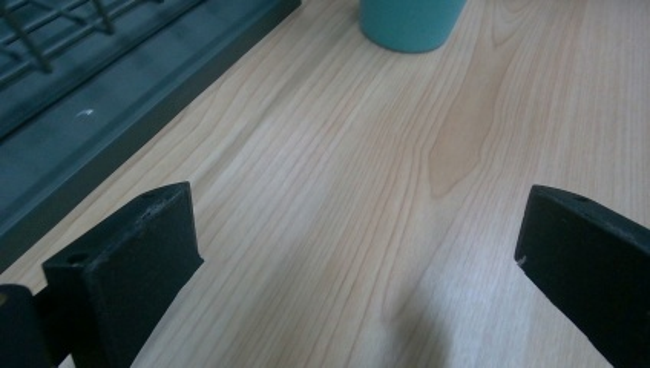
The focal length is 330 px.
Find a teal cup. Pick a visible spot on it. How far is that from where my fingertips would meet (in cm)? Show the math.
Where the fingertips would meet: at (353, 206), depth ≈ 11.4 cm
Teal cup: at (407, 26), depth ≈ 18.7 cm
Forward = object depth − fingertip depth = 18.7 − 11.4 = 7.3 cm
Right of the fingertips ≈ 3.7 cm
Down from the fingertips ≈ -9.7 cm
Straight-line distance = √(forward² + right² + down²) = √(7.3² + 3.7² + (-9.7)²) = 12.7 cm
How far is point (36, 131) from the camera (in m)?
0.134
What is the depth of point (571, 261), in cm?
7.3
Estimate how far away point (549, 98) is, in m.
0.186
